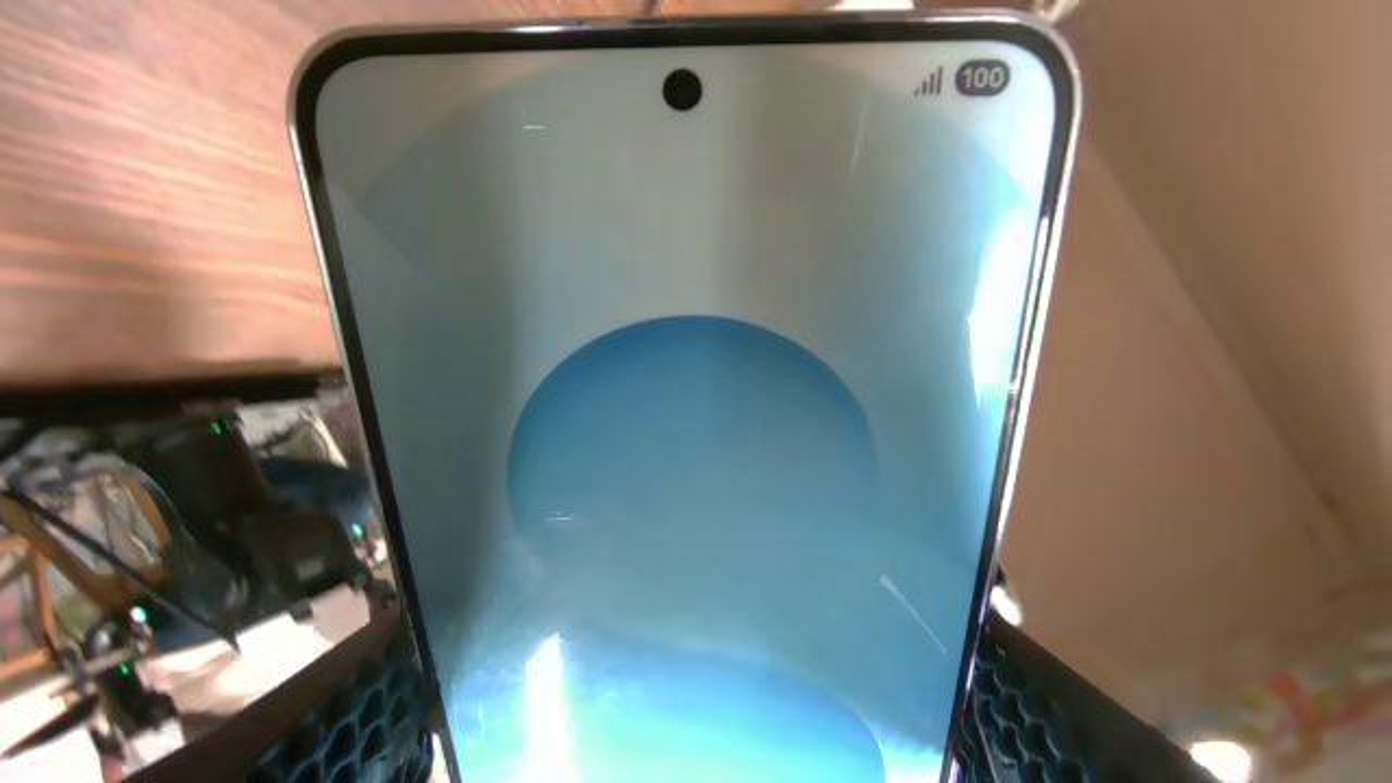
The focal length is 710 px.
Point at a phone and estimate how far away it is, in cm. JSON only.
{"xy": [688, 229], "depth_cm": 7.1}
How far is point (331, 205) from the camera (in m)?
0.07
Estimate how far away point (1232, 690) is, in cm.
81.8
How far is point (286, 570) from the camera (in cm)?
43.2
